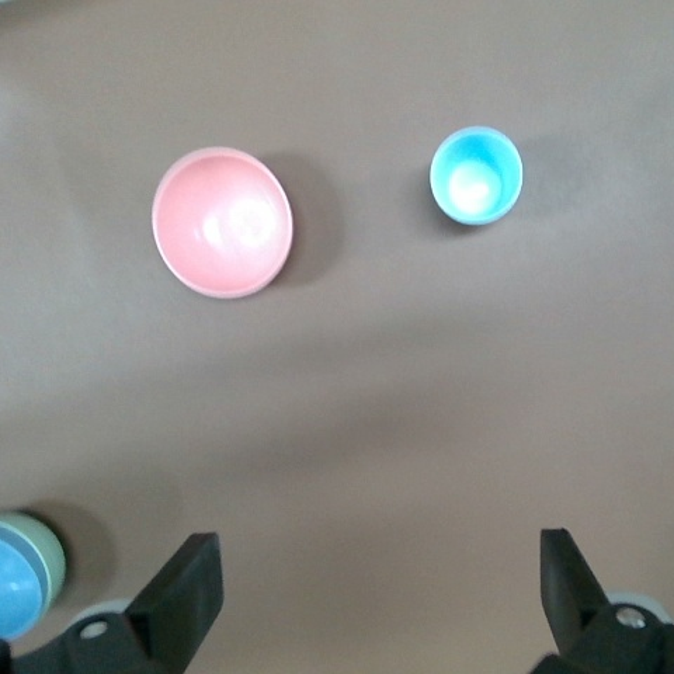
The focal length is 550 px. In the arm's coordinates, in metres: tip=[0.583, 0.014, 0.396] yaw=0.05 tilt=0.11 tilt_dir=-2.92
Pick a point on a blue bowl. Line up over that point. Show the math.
Blue bowl: at (476, 164)
Spot straight below the gripper: (448, 344)
Gap right in the image ≈ 0.028 m
Gap up in the image ≈ 0.176 m
Image right, in the arm's axes = (cos(yaw), sin(yaw)) = (cos(0.05), sin(0.05)) = (0.999, 0.050)
Image up, in the arm's axes = (-sin(yaw), cos(yaw)) = (-0.050, 0.999)
Move = gap right × image right + gap up × image up = 0.028 × (0.999, 0.050) + 0.176 × (-0.050, 0.999) = (0.019, 0.177) m
Goal = tip + move = (0.583, 0.014) + (0.019, 0.177) = (0.602, 0.191) m
Length of the move = √(0.019² + 0.177²) = 0.178 m
Already lined up (within 0.02 m)? 0.178 ≥ 0.02, so no
